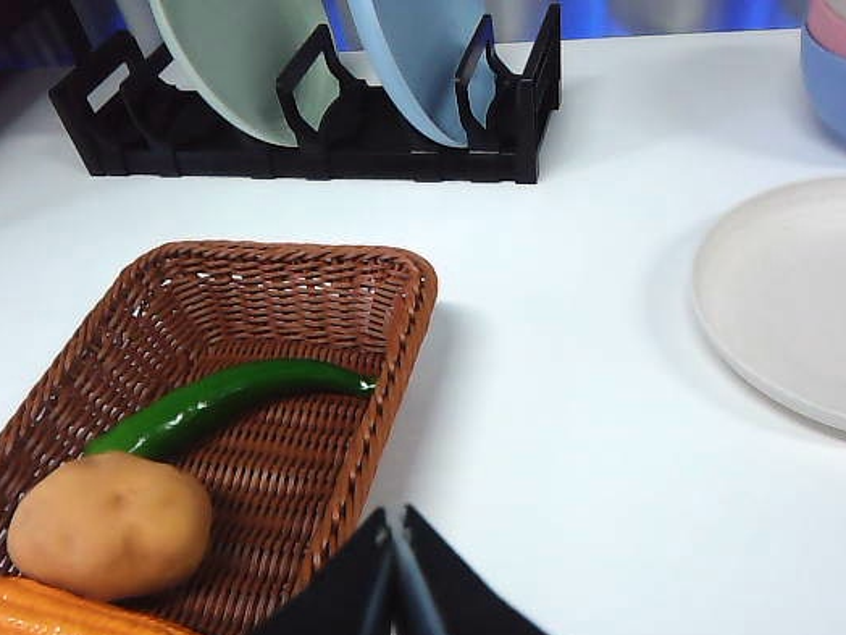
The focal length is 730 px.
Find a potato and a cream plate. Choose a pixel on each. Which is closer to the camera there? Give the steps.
Potato: at (115, 525), depth ≈ 31.4 cm
Cream plate: at (796, 270), depth ≈ 44.0 cm
Comparison: 31.4 < 44.0
Closer: potato
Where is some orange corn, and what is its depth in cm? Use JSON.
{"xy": [12, 626], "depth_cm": 30.2}
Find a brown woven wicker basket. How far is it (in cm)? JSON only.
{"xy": [197, 307], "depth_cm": 47.1}
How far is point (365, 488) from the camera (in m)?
0.327
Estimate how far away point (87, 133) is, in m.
0.664
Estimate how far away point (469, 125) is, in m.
0.558
